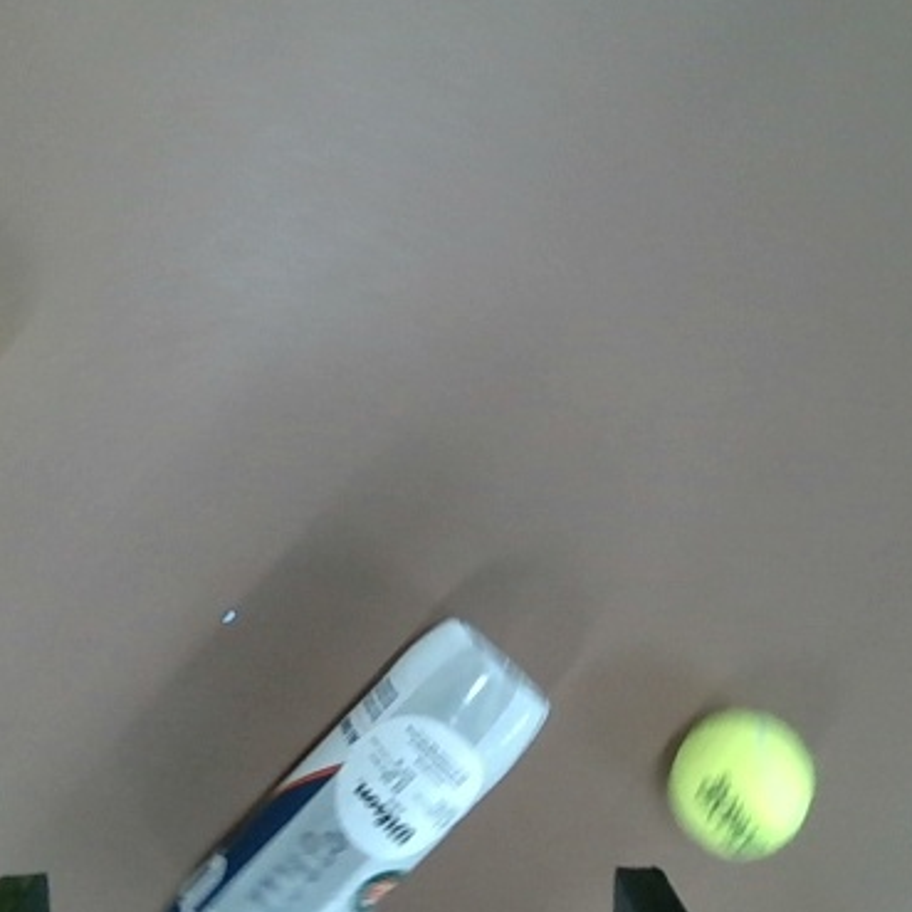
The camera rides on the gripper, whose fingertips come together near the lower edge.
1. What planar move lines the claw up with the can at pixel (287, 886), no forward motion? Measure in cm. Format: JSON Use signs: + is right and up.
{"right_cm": -3.7, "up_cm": -13.3}
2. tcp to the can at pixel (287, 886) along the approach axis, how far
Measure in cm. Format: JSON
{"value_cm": 26.4}
